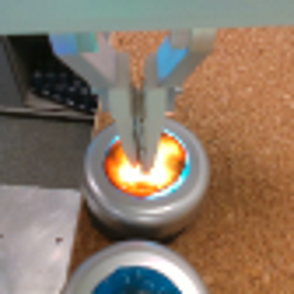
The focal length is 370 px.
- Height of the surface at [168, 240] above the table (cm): 0
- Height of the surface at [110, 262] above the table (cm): 4
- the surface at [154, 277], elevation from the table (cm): 4
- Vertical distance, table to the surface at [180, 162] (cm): 4
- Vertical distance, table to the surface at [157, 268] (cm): 4
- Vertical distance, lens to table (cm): 20
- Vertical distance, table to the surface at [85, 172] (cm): 3
